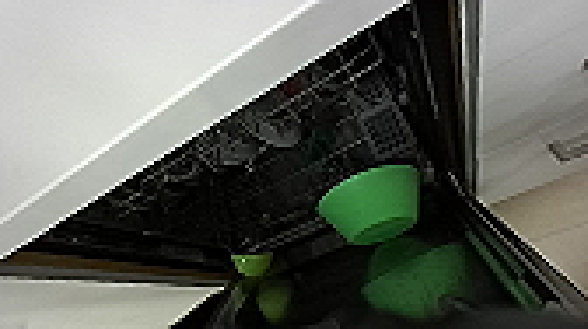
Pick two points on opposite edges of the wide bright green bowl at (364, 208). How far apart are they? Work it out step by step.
True size ~ 17.2 cm
Edge pixels: (332, 222), (419, 187)
Size in the image = sqrt((419 - 332)**2 + (222 - 187)**2) = 94 px
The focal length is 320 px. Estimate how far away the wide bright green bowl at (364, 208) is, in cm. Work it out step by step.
Distance from the camera = focal length * true size / size in the image = 320 * 17.2 / 94 = 58.6 cm
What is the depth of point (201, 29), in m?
0.170
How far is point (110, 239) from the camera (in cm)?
58.1
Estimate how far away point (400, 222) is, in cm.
56.8
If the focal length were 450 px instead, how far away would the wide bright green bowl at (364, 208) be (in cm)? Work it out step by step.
Distance from the camera = focal length * true size / size in the image = 450 * 17.2 / 94 = 82.3 cm
